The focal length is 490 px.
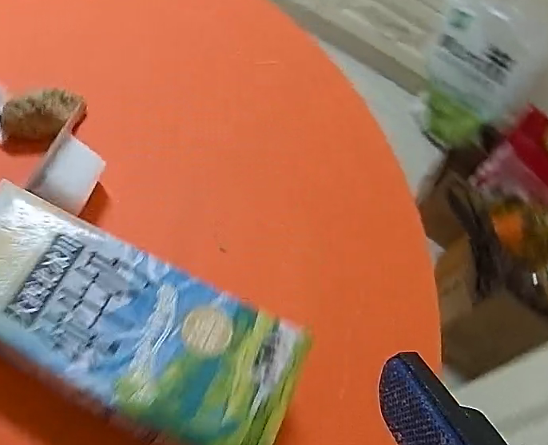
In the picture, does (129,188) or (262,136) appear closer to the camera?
(129,188)

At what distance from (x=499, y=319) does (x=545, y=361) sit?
0.231 m

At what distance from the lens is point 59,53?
0.234 m

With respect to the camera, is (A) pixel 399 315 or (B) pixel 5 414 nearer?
(B) pixel 5 414

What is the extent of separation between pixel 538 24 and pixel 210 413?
1.383m

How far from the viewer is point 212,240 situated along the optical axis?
20.3cm

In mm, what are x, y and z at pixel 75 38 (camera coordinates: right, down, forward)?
(-106, -102, 242)

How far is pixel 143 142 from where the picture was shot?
0.219m

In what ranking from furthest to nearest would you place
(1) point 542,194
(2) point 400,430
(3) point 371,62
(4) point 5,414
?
(3) point 371,62, (1) point 542,194, (4) point 5,414, (2) point 400,430

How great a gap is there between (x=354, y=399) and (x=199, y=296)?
0.084 metres

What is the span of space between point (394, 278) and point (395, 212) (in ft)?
0.126

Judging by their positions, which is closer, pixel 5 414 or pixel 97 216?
pixel 5 414

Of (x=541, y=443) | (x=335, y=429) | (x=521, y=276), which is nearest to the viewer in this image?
(x=335, y=429)

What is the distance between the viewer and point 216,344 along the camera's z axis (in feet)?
0.461

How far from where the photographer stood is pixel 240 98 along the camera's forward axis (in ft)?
0.834

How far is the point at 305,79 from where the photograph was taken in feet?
0.920

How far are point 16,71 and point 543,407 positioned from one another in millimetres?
712

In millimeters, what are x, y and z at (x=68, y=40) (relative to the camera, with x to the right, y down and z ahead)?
(-109, -101, 240)

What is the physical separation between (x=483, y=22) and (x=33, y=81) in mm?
1252

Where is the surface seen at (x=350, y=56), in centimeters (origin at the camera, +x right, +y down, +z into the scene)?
(26.2, -53.2, 153.3)

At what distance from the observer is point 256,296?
197 millimetres

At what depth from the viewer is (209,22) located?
283 mm

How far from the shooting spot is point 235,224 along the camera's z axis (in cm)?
21.1
